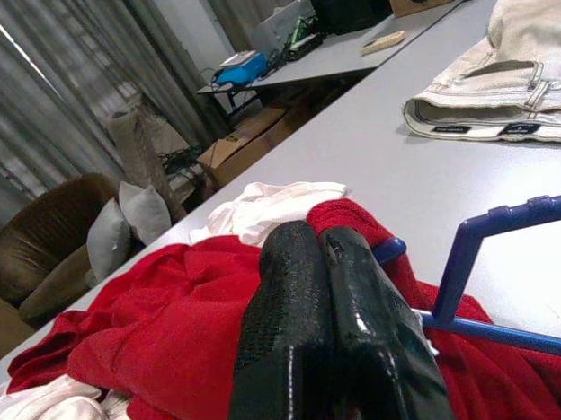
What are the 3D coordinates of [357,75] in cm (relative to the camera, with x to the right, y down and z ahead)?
(19.9, -34.9, 93.8)

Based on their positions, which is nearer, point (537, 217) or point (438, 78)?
point (537, 217)

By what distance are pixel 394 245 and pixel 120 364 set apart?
0.203 meters

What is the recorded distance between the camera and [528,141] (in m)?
0.409

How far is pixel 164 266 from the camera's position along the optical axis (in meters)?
0.470

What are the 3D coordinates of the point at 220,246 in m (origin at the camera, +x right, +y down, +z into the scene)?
(-0.071, 0.043, 0.431)

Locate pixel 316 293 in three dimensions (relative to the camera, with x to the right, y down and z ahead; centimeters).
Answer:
(0.6, 1.5, 6.5)

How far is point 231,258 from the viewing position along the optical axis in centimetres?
37.9

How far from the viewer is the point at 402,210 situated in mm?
430

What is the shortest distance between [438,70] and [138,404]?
0.704m

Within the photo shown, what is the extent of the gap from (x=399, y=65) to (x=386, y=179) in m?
0.435

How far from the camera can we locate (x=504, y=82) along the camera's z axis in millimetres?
481

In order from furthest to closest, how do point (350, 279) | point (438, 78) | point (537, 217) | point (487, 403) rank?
point (438, 78) > point (487, 403) > point (537, 217) > point (350, 279)

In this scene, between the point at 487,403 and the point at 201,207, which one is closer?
the point at 487,403

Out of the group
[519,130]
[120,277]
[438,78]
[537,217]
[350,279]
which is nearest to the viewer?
[350,279]

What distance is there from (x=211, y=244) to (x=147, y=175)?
3.245ft

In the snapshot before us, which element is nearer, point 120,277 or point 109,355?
point 109,355

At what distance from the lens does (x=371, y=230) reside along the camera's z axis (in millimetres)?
119

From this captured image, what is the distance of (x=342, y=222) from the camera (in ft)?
0.370

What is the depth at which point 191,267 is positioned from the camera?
0.420 meters

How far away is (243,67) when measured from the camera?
4.723 feet

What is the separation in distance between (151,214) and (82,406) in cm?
110.2

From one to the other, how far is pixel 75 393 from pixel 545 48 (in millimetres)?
674
